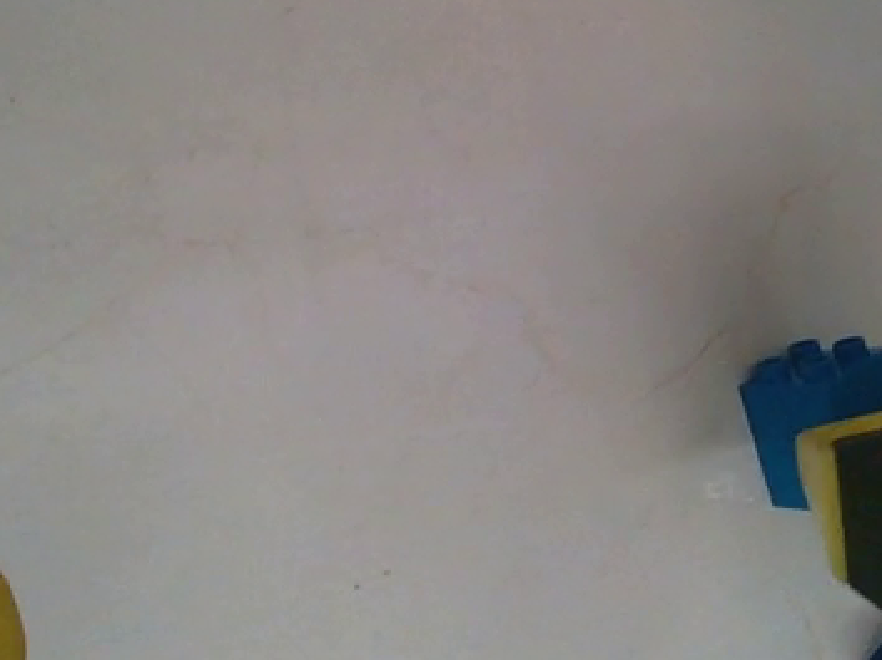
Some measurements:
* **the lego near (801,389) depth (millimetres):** 271
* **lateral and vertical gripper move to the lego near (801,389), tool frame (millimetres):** right 84 / down 81
